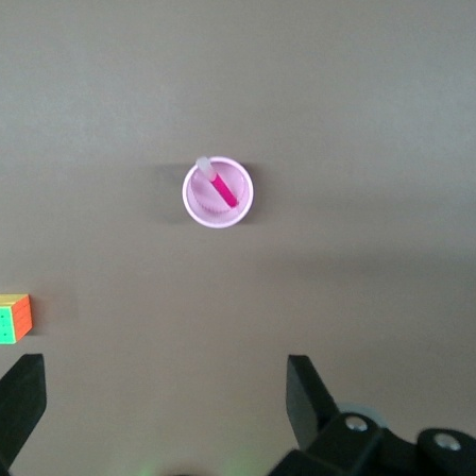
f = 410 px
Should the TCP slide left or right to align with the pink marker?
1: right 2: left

1: right

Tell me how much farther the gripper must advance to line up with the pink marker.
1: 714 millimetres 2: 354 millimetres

2: 354 millimetres

